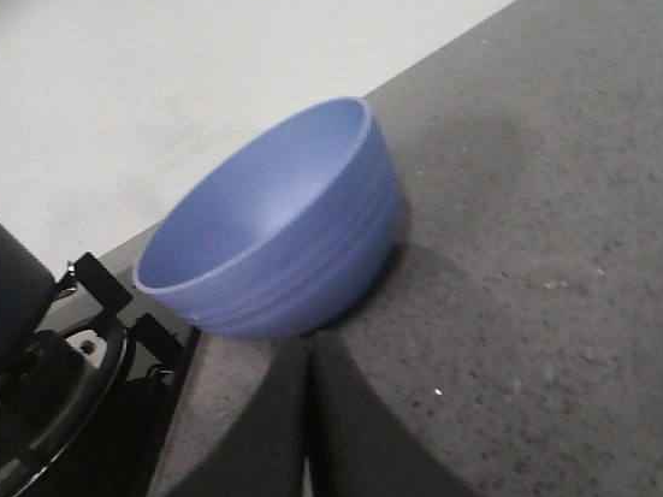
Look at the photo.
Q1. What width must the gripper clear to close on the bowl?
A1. 0.118 metres

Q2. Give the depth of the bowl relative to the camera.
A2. 0.230 metres

